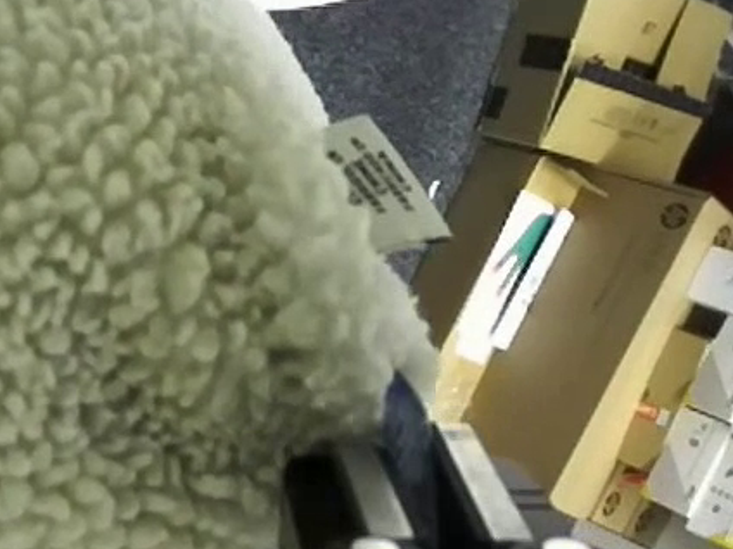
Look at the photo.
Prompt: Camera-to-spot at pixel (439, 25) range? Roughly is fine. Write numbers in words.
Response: seven feet

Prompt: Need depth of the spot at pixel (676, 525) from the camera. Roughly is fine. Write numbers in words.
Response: seven feet

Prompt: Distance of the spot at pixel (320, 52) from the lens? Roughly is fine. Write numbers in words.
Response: seven feet

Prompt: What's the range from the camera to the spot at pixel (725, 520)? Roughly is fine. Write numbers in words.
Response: seven feet

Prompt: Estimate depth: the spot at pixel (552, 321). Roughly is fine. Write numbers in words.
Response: eight feet

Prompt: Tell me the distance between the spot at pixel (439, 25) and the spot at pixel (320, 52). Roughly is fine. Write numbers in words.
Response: one foot

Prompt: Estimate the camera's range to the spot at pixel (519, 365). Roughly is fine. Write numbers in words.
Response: eight feet

